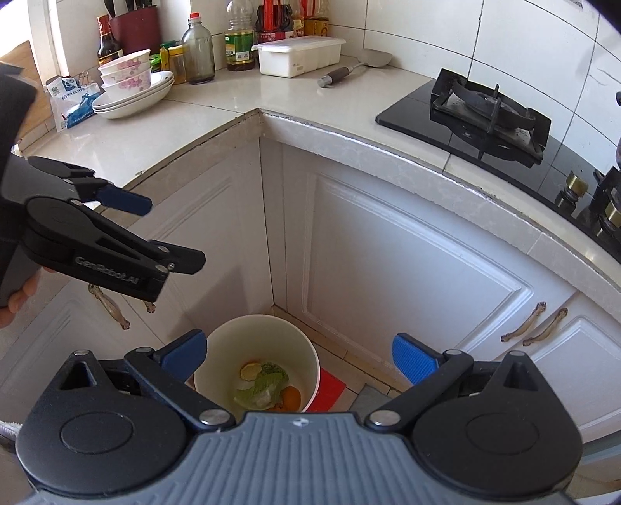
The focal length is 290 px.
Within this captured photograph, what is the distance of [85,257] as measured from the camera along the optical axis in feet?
0.343

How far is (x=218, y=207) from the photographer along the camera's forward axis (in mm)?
532

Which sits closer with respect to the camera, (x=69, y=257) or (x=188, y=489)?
(x=188, y=489)

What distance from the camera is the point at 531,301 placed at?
0.369 metres

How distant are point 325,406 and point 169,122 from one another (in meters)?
0.882

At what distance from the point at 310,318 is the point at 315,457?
0.899 m

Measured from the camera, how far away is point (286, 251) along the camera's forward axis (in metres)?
0.755

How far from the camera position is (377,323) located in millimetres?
710

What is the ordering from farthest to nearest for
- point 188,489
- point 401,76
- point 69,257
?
point 401,76, point 69,257, point 188,489

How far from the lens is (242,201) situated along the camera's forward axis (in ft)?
1.933

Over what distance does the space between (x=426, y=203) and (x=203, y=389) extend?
0.523m

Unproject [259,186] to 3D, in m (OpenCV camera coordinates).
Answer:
(-0.090, -0.177, 0.614)

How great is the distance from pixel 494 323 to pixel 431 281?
0.157 meters

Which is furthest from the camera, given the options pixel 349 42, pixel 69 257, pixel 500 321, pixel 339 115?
pixel 349 42

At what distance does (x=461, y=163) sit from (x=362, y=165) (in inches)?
5.51

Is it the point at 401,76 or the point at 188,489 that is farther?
the point at 401,76

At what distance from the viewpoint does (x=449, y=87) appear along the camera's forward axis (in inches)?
18.08

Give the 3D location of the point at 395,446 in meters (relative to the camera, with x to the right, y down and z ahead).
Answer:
(0.018, 0.033, 0.045)

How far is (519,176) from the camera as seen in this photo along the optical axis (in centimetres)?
30.8

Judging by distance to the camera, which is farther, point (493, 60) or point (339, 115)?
point (493, 60)

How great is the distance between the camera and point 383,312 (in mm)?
664

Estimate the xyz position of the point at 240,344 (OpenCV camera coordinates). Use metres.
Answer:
(-0.138, 0.180, 0.648)

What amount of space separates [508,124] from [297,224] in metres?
0.499
